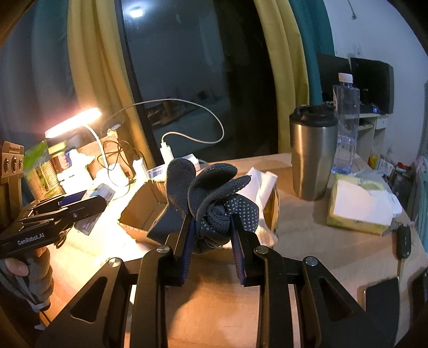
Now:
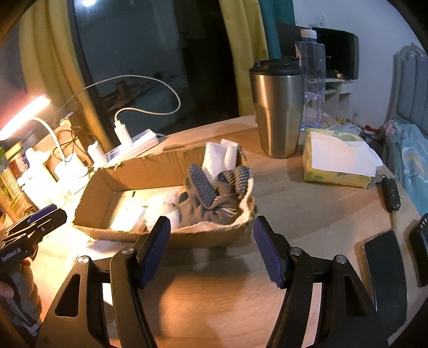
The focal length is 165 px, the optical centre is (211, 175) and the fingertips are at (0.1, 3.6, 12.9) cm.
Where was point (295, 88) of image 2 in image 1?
[329, 138]
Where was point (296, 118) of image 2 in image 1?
[327, 165]
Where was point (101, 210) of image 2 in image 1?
[144, 215]
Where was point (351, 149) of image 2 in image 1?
[371, 198]
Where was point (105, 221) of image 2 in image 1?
[146, 225]
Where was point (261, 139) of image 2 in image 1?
[294, 181]
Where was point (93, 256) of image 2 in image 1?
[126, 258]
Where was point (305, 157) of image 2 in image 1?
[330, 201]
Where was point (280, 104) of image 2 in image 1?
[313, 153]
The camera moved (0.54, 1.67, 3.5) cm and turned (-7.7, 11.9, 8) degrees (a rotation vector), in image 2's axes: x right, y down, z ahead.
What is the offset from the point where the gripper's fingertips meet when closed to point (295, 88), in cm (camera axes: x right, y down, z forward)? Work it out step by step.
Match in image 1: (329, 138)
Lens distortion: too large to triangulate
Depth by eye ≈ 18.7 cm
Right of the camera ≈ 12.0 cm
Down from the camera ≈ -12.3 cm
From the fingertips = (right, down, depth) - fingertips = (12.0, -12.3, 18.7) - (0.1, 3.6, 12.9) = (11.9, -15.9, 5.8) cm
If I closed now, would that point be between the fingertips? no
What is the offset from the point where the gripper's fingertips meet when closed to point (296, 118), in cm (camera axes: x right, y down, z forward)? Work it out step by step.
Match in image 1: (327, 165)
Lens distortion: too large to triangulate
Depth by eye ≈ 22.5 cm
Right of the camera ≈ 13.6 cm
Down from the camera ≈ -9.0 cm
From the fingertips = (right, down, depth) - fingertips = (13.6, -9.0, 22.5) - (0.1, 3.6, 12.9) = (13.5, -12.6, 9.6) cm
If I closed now, would that point be between the fingertips? no
